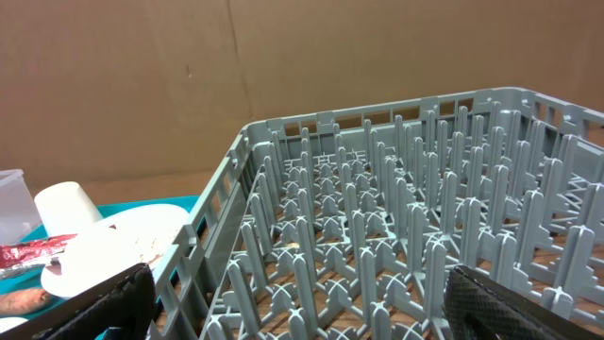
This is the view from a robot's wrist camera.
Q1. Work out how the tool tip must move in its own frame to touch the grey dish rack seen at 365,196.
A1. right: 9.0 cm, down: 14.1 cm and forward: 29.9 cm

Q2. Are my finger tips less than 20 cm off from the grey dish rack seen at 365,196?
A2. nope

